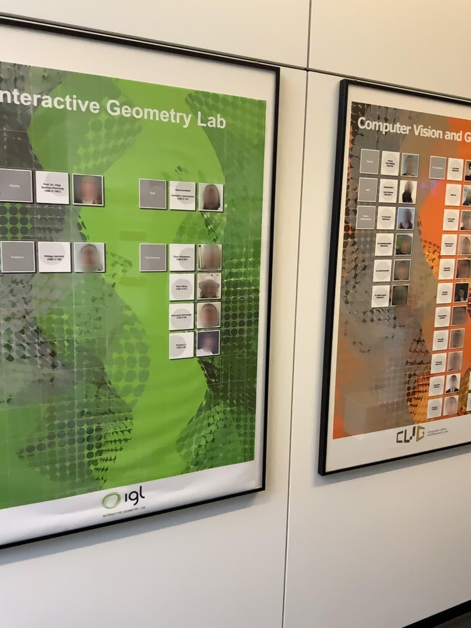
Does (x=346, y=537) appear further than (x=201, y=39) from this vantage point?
Yes

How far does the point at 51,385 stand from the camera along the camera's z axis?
1.36 m

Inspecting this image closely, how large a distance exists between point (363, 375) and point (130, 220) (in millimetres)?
967

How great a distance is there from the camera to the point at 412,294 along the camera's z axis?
1.87 meters

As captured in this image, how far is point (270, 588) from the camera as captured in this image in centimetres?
180

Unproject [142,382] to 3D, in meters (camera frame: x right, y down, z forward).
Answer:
(-0.26, 0.21, 1.47)

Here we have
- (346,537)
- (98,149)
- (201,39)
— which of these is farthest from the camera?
(346,537)

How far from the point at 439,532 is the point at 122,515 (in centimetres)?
139

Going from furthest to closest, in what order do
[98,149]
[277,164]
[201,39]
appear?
[277,164] → [201,39] → [98,149]

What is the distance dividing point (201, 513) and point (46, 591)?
48 cm

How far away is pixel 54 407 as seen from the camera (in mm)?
1369

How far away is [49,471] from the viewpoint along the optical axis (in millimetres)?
1385

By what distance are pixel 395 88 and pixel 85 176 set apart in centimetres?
106

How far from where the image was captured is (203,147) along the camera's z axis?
4.73ft

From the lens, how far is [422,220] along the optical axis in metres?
1.83

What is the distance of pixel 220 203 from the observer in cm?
149

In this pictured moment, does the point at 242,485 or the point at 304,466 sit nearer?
the point at 242,485

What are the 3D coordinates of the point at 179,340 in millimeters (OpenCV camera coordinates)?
(-158, 97, 1494)

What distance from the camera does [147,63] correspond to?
52.9 inches

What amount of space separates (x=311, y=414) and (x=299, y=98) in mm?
1012

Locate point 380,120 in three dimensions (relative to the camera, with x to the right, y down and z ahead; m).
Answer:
(0.47, -0.61, 1.70)

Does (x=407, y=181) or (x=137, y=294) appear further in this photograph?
(x=407, y=181)

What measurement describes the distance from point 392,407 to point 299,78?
1170 millimetres
